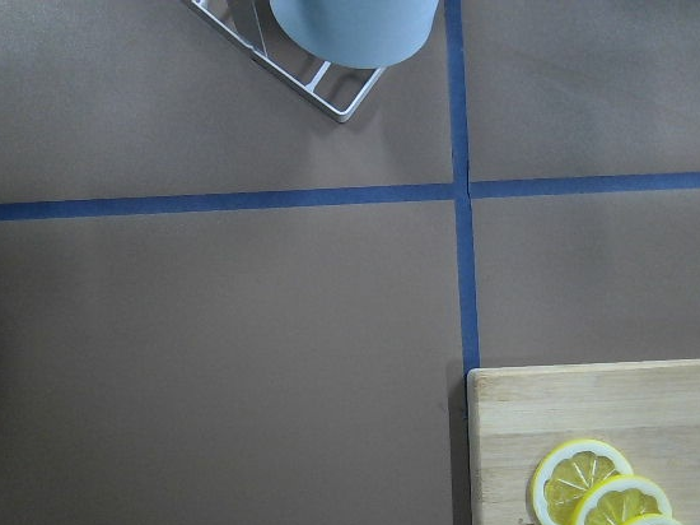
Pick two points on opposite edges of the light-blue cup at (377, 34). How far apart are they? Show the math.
Actual size ≈ 6.1 cm
Edge pixels: (287, 34), (428, 34)
Apparent size = 428 − 287 = 141 px
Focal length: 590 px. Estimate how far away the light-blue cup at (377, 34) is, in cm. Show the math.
Distance from the camera = focal length × actual size ÷ apparent size = 590 × 6.1 ÷ 141 = 25.5 cm
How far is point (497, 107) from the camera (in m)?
0.35
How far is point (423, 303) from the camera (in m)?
0.35
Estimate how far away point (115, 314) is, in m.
0.35
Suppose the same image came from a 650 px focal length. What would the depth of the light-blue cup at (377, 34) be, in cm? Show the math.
Distance from the camera = focal length × actual size ÷ apparent size = 650 × 6.1 ÷ 141 = 28.1 cm
